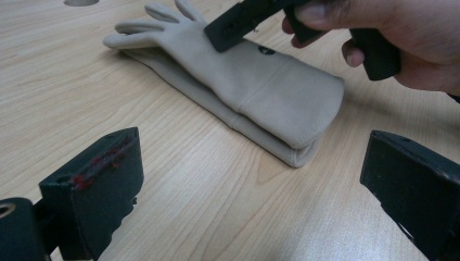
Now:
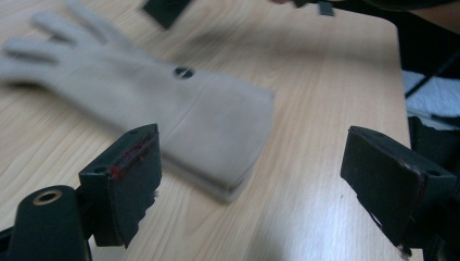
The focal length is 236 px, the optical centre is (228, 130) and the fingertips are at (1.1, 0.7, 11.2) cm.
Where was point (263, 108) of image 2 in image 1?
[333, 89]
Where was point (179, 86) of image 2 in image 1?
[261, 60]
